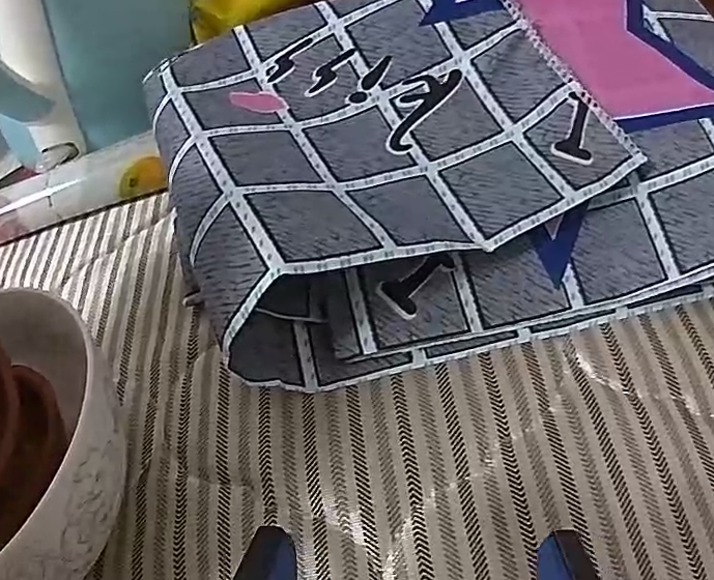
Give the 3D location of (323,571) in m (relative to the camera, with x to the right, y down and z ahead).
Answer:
(-0.011, 0.084, 0.178)

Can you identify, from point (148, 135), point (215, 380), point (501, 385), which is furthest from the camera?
point (148, 135)

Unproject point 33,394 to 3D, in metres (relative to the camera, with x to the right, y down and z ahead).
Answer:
(-0.108, 0.031, 0.191)

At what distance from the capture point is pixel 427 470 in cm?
19.5

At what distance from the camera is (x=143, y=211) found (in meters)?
0.323

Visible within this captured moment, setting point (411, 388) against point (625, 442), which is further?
point (411, 388)

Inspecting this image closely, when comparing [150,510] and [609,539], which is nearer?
[609,539]

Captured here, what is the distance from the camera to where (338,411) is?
8.49 inches

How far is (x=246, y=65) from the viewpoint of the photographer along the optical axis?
10.85 inches

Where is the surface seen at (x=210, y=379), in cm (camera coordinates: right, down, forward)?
(-5.6, 3.3, 23.7)

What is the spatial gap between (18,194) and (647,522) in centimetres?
33.8

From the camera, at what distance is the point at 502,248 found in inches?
9.29

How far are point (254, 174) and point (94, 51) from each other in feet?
0.566

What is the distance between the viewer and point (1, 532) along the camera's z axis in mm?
168

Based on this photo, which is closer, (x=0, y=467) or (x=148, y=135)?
(x=0, y=467)

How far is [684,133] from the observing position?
228mm

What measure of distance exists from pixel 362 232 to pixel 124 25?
0.221 meters

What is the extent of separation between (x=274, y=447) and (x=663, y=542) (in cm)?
13.0

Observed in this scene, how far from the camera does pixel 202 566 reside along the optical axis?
0.608 ft

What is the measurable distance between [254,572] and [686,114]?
0.773ft

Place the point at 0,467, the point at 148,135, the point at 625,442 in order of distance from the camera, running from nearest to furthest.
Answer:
1. the point at 0,467
2. the point at 625,442
3. the point at 148,135

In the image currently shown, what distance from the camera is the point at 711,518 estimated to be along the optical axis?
16.4 centimetres
